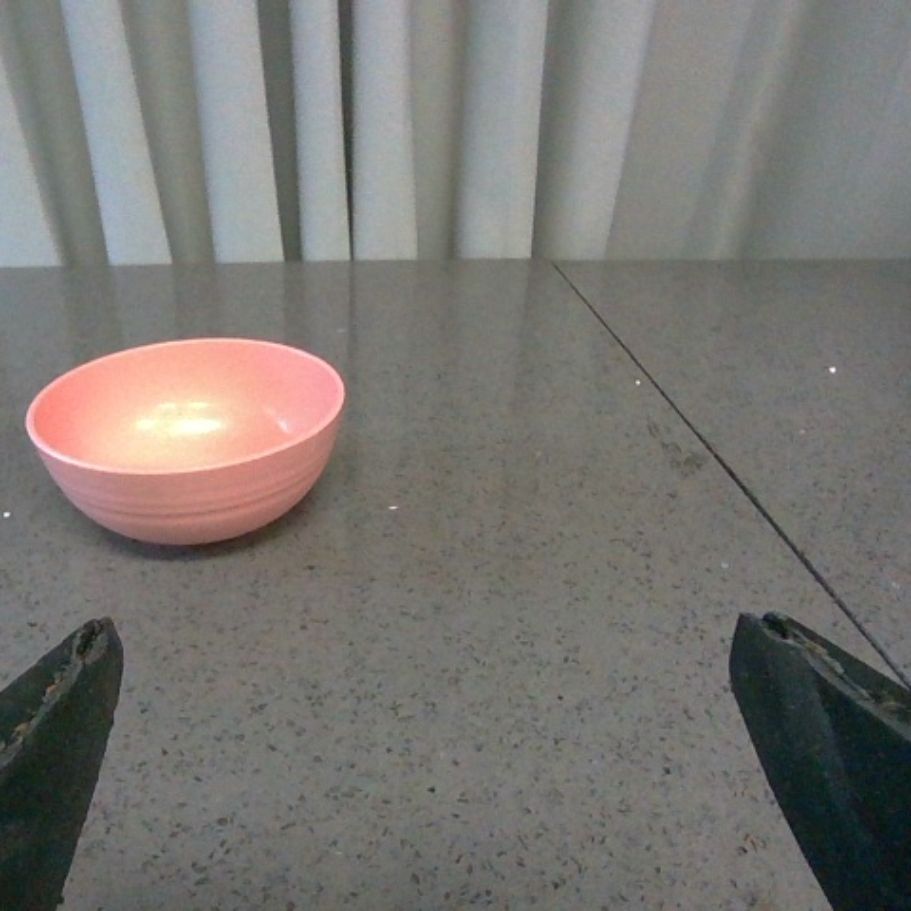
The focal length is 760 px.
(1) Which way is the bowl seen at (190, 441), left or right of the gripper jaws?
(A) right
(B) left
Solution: B
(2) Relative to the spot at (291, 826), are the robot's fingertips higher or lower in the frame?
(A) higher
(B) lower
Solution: A
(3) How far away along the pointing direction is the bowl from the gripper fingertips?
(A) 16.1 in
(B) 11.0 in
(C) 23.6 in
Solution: B
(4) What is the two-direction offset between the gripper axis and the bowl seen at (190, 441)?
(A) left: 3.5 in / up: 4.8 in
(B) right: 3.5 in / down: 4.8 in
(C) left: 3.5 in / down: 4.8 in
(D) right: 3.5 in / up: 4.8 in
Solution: C
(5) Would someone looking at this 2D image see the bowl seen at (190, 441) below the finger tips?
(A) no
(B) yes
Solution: A
